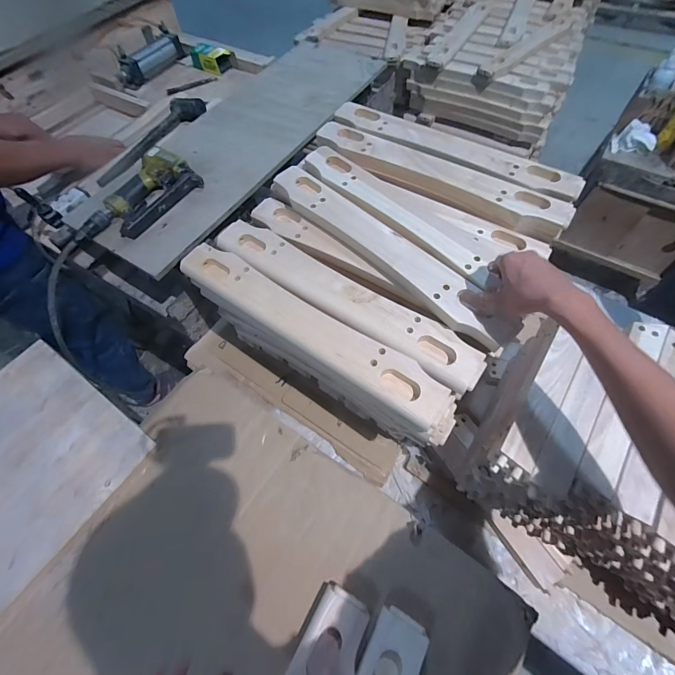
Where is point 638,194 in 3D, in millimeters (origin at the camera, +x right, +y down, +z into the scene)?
(1176, -558, 1332)

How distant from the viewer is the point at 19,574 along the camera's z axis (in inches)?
19.88

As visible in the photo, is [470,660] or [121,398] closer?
[470,660]

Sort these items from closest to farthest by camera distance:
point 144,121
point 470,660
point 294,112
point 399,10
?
point 470,660, point 294,112, point 144,121, point 399,10

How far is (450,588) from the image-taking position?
0.473 metres

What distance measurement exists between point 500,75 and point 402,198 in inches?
37.71

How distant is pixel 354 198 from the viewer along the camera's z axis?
0.600 meters

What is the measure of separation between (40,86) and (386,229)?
129.7 centimetres

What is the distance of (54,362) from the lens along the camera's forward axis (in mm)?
659

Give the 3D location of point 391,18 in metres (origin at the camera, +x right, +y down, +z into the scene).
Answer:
(0.234, -1.371, 1.467)

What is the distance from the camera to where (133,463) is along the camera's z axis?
0.562m

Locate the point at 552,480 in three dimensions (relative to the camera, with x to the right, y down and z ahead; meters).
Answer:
(0.270, 0.179, 0.428)

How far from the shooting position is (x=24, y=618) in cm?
48.2

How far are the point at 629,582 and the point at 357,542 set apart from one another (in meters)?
0.423

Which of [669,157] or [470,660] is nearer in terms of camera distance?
[470,660]

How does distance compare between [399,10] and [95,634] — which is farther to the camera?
[399,10]

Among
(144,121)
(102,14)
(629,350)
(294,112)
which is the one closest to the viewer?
(629,350)

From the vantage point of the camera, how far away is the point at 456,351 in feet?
1.594

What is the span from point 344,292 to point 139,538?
489mm

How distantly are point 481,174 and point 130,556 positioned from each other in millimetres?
846

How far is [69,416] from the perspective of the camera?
611 mm

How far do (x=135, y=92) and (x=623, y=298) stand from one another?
227.2cm

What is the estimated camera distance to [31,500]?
1.790 feet
